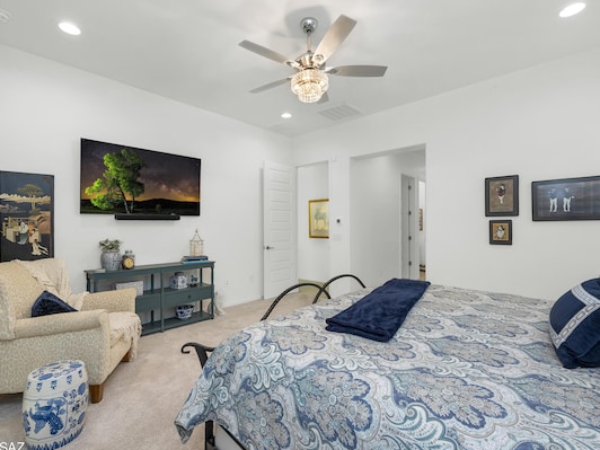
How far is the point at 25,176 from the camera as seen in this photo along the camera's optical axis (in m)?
2.95

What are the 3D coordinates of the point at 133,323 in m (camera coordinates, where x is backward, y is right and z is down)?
(-2.65, -1.47, 0.87)

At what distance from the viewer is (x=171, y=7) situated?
239cm

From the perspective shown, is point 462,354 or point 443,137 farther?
point 443,137

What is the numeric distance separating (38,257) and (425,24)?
4206 mm

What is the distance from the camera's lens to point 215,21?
2.57m

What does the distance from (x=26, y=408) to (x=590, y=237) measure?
4.74 meters

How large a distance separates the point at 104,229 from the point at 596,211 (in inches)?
204

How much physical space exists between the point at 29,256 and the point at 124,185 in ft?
3.91

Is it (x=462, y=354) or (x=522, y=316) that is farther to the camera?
(x=522, y=316)

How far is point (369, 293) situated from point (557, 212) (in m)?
2.46

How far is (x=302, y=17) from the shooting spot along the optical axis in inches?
99.1

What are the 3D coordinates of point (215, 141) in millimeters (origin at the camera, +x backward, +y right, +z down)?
(-4632, -1278, -1259)

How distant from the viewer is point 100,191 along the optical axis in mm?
3463

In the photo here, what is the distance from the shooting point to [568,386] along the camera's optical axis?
3.43ft

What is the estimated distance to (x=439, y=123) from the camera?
13.5 feet

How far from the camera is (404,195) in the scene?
22.4 ft

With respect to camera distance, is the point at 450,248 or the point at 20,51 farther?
the point at 450,248

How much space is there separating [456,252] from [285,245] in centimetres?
274

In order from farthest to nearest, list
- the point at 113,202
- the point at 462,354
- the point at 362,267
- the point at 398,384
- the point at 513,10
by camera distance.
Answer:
the point at 362,267 > the point at 113,202 > the point at 513,10 > the point at 462,354 > the point at 398,384

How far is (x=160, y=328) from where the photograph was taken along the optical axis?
11.8ft

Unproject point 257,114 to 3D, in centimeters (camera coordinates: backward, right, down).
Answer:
(-467, -65, -167)

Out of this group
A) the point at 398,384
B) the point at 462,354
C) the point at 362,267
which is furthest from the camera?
the point at 362,267
